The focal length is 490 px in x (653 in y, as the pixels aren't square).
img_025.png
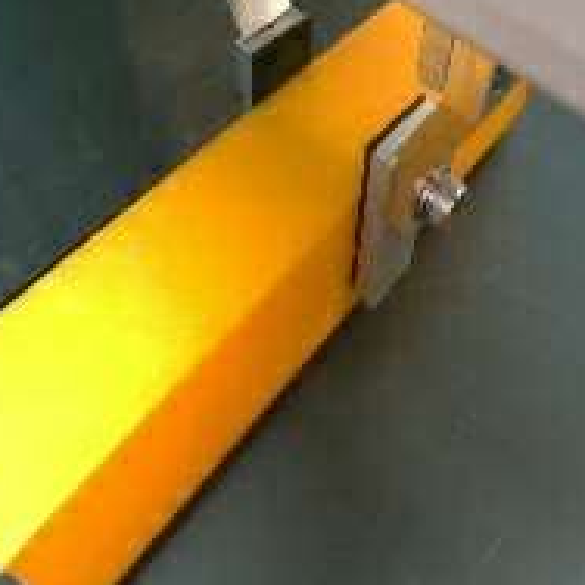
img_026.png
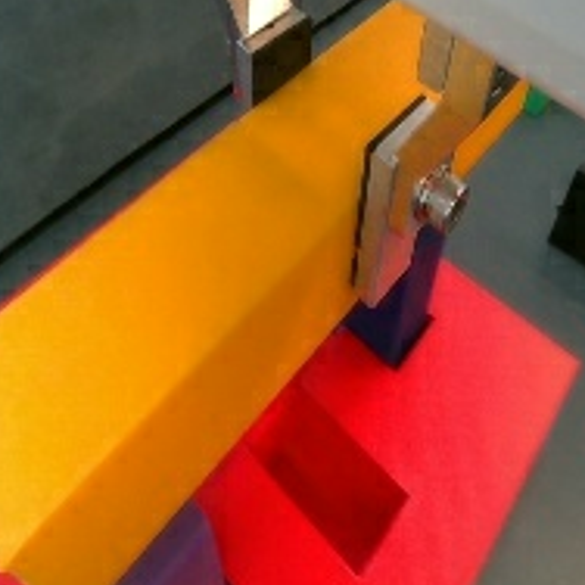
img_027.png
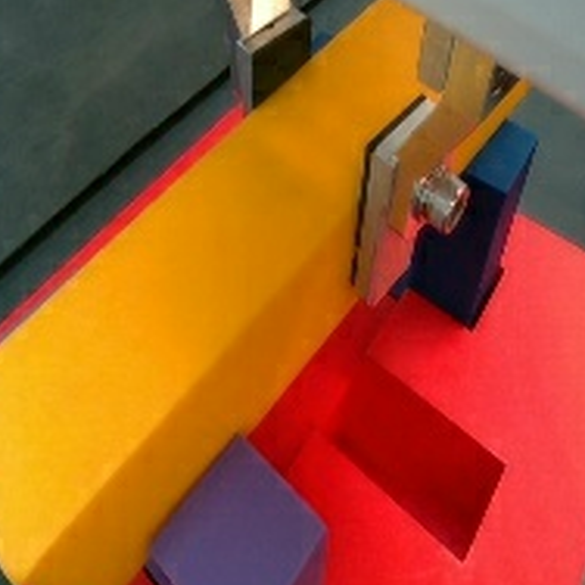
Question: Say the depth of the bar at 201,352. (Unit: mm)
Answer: ~99mm

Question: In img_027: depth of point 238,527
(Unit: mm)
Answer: ~111mm

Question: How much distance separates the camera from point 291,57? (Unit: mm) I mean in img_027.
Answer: ~136mm

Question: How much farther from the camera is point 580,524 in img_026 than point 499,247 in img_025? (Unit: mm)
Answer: 74mm

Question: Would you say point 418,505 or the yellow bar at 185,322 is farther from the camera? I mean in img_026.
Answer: point 418,505

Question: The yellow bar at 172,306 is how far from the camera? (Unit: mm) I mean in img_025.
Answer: ~101mm

